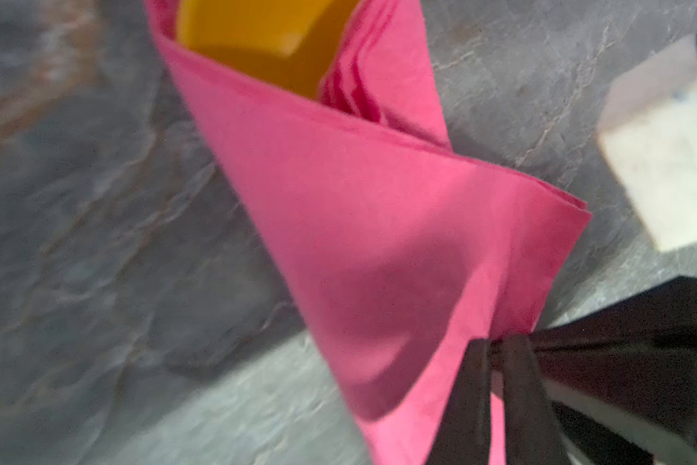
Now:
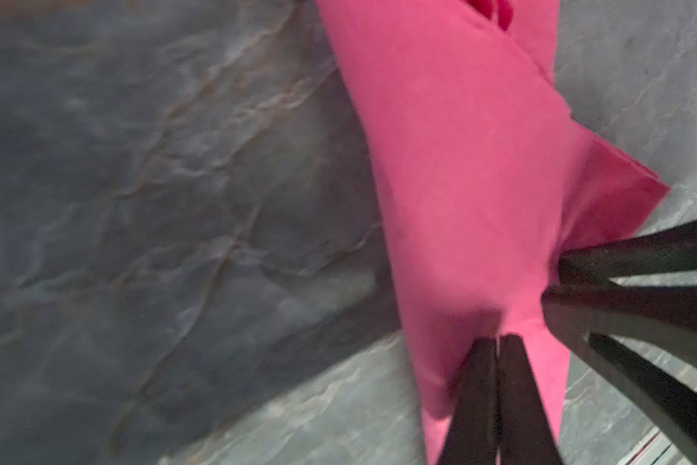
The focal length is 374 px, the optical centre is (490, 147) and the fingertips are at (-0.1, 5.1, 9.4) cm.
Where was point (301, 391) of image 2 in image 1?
out of view
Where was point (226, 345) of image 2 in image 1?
[141, 440]
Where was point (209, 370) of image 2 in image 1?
out of view
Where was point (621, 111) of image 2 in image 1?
[526, 153]
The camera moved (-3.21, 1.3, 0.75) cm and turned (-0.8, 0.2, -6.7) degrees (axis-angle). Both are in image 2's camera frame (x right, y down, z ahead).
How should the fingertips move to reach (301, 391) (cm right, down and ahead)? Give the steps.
In image 1: out of view, so can't triangulate
Estimated depth ≈ 9.3 cm
Right of the camera ≈ -4.7 cm
Down from the camera ≈ 5.7 cm
Offset = (right, down, depth) - fingertips = (-4.7, 5.7, 9.3) - (-0.1, 5.1, 9.4) = (-4.6, 0.6, -0.1) cm
Between the fingers? maybe
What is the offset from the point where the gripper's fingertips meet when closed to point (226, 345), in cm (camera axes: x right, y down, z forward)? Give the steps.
In image 1: (141, 440)
Lens distortion: small
Corrected for the turn = (141, 440) rotated by (0.8, -0.2, 6.7) degrees = (111, 390)
Shift in x = 111 - 226 = -115 px
Pixels from centre = 111 - 490 = -379 px
Depth = (focal length × move right - pixels from centre × move ahead) / shift = (374 × (-3.21) - (-379) × 0.75) / (-115) = (-1200.54 - (-284.25)) / (-115) = -916.29 / (-115) = 8.0 cm
Right of the camera ≈ -5.6 cm
Down from the camera ≈ 4.0 cm
Offset = (right, down, depth) - fingertips = (-5.6, 4.0, 8.0) - (-0.1, 5.1, 9.4) = (-5.5, -1.1, -1.4) cm
Between the fingers? no
